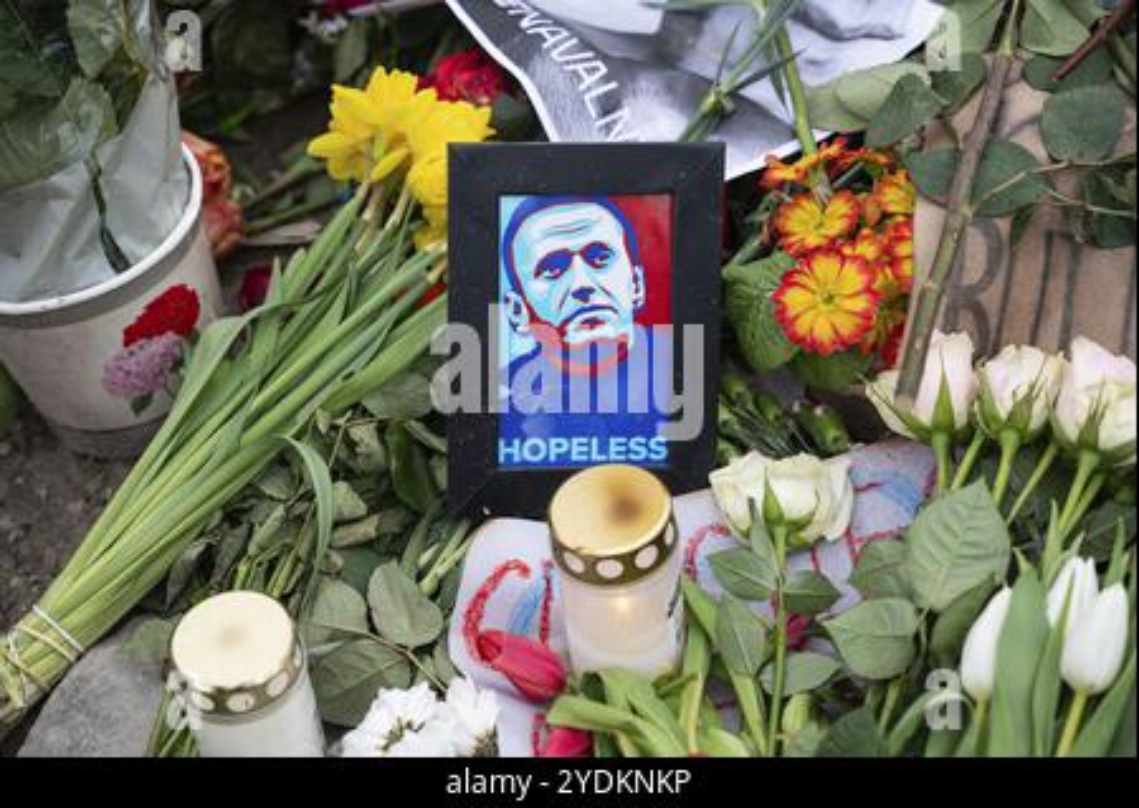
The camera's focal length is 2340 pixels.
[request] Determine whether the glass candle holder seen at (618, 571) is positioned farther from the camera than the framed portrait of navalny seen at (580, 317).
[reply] nope
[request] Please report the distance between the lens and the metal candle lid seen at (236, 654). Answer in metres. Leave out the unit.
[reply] 1.198
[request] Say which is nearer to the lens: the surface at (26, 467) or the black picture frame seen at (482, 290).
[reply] black picture frame seen at (482, 290)
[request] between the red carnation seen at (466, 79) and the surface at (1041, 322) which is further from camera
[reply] red carnation seen at (466, 79)
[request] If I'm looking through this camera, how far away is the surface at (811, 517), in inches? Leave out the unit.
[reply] 51.2
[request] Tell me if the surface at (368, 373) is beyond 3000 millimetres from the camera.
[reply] nope
